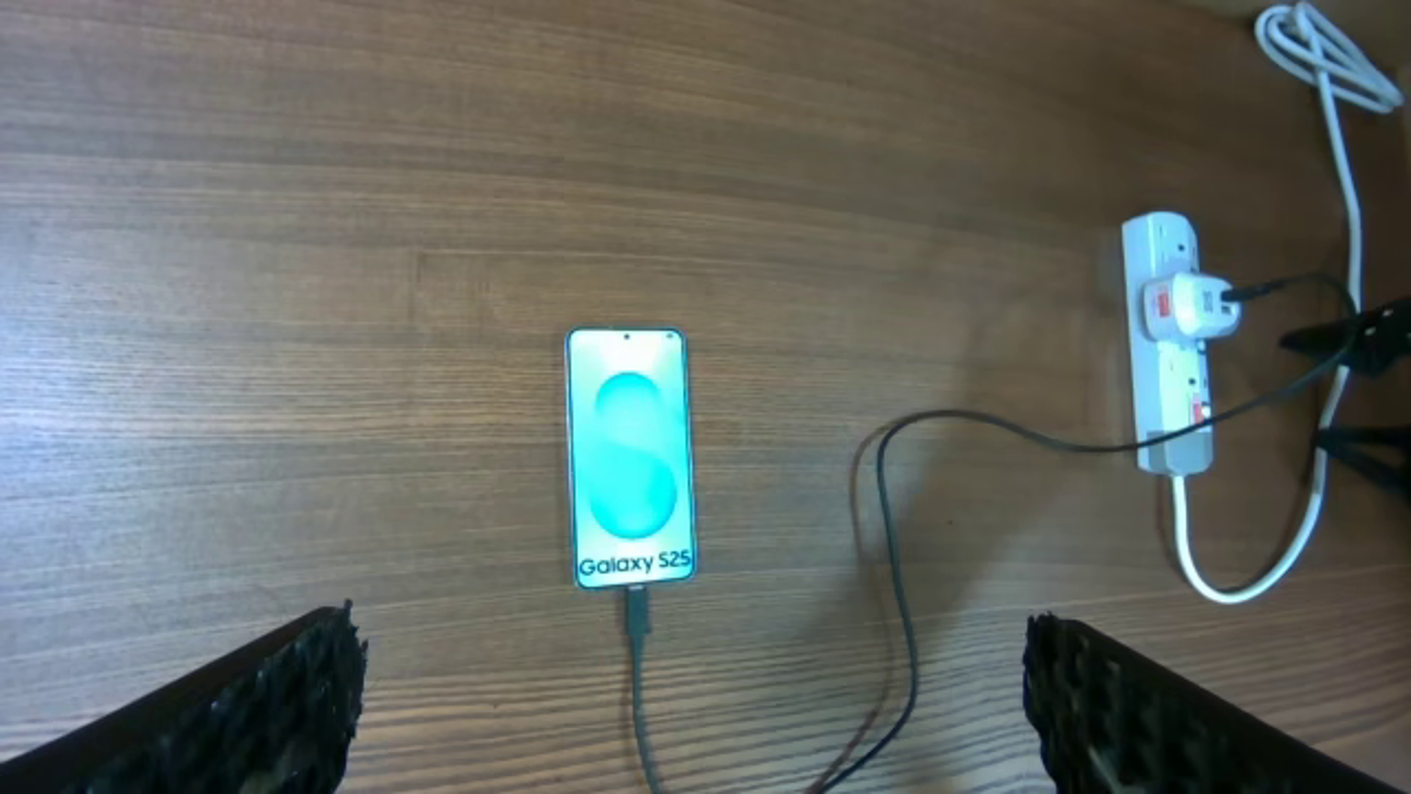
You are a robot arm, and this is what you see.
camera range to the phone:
0.412 m
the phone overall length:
0.144 m
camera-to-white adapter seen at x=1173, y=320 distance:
0.522 m
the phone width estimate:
0.070 m
